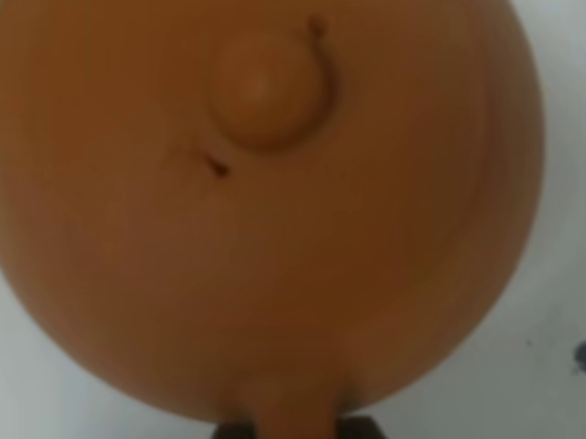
(1) Next, the distance between the point at column 572, row 335 and the point at column 575, row 235. Use m.
Solution: approx. 0.025 meters
(2) Tell me how far into the scene the point at column 416, row 424 sits, measured from the camera. Use m.
Solution: approx. 0.186 meters
(3) Now find how far the point at column 481, row 374 is from the point at column 571, row 279. Use m.
Solution: approx. 0.032 meters
(4) What's the camera depth reading for the point at column 572, row 335 (m)?
Solution: approx. 0.195 meters
